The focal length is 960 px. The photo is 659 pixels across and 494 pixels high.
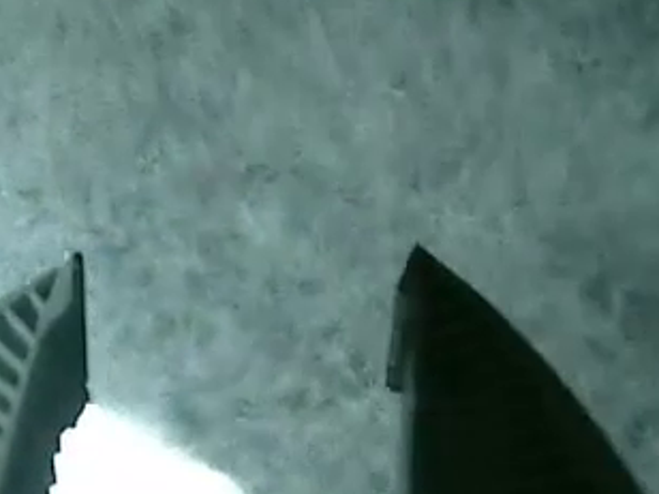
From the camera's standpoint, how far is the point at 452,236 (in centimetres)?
19.0

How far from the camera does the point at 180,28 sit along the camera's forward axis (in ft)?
0.596

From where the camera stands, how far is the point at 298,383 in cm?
20.2

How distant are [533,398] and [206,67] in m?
0.101

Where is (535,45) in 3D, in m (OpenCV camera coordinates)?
(0.037, -0.036, 0.177)

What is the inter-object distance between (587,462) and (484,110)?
95 mm

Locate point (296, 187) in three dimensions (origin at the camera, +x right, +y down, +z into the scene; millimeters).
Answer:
(-6, -12, 189)

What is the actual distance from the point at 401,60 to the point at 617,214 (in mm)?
48

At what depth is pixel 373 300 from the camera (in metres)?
0.195

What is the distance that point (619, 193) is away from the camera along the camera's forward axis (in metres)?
0.184

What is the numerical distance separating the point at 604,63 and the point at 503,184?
2.8 centimetres

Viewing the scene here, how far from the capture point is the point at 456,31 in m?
0.178

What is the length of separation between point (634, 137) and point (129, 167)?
0.311ft

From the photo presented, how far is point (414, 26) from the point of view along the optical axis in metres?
0.178

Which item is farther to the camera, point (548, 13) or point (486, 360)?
point (548, 13)

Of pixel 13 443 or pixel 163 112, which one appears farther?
pixel 163 112

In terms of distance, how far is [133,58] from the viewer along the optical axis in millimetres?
184

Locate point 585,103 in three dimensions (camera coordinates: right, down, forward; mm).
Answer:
(46, -26, 180)

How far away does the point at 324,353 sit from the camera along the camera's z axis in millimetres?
199
